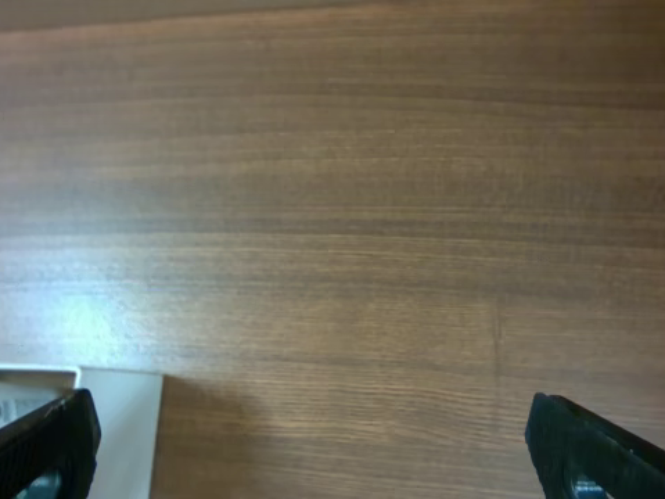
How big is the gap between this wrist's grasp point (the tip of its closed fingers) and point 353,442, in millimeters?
238

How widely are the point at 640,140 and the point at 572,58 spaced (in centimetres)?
9.2

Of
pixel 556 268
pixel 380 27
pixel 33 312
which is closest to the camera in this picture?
pixel 556 268

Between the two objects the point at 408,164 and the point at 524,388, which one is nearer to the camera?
the point at 524,388

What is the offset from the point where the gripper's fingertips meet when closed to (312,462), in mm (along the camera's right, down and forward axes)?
(-12, 112, 214)

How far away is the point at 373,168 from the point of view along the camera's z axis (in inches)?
14.78

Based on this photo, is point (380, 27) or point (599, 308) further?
point (380, 27)

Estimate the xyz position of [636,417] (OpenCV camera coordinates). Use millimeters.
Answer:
(202, 112, 300)

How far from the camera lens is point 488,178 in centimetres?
36.3

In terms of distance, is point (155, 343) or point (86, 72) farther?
point (86, 72)

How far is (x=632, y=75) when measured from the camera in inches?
14.95

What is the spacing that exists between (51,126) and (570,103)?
18.46 inches

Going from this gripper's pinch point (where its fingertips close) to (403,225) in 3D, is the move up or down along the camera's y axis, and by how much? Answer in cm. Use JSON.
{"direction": "up", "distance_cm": 5.4}

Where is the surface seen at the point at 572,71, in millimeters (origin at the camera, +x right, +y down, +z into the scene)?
(206, -153, 386)

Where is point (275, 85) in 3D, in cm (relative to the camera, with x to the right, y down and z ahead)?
(-5.3, -15.1, 41.1)

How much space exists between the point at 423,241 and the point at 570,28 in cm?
24.2

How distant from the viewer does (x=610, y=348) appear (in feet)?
1.033

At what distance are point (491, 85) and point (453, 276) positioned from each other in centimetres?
17.6

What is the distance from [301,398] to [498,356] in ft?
0.470

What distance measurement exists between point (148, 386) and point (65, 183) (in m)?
0.211

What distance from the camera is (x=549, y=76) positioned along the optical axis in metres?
0.387

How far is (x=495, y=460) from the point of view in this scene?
0.982 feet

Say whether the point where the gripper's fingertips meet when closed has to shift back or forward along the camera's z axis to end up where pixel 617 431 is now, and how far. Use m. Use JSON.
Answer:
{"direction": "back", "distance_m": 0.021}

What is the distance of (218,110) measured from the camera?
408mm

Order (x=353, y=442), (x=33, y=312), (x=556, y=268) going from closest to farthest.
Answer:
(x=353, y=442) < (x=556, y=268) < (x=33, y=312)

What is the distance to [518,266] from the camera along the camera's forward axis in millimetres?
339

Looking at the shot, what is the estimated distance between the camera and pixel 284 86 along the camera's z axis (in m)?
0.409
